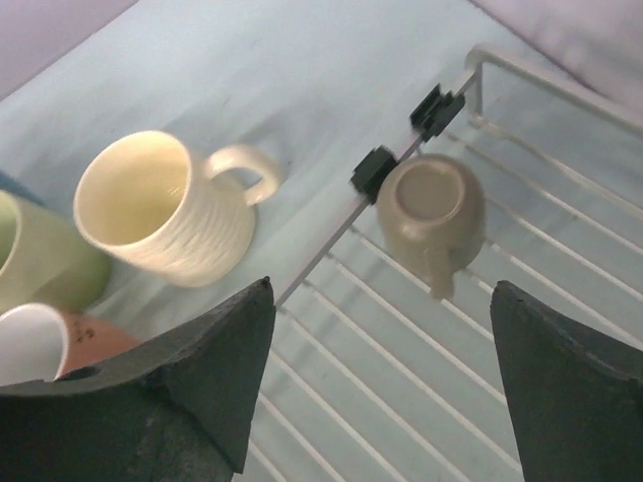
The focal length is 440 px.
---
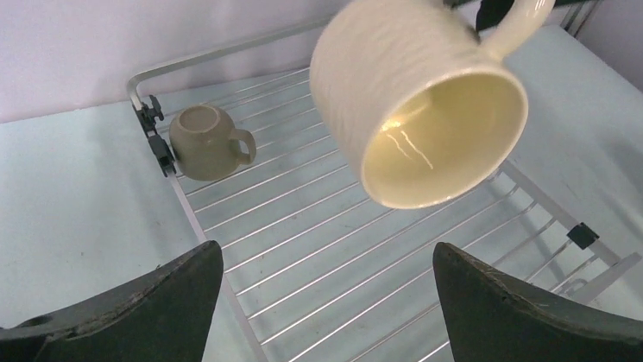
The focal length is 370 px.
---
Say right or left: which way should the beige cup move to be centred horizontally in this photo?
Right.
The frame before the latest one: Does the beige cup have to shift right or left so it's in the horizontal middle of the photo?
Left.
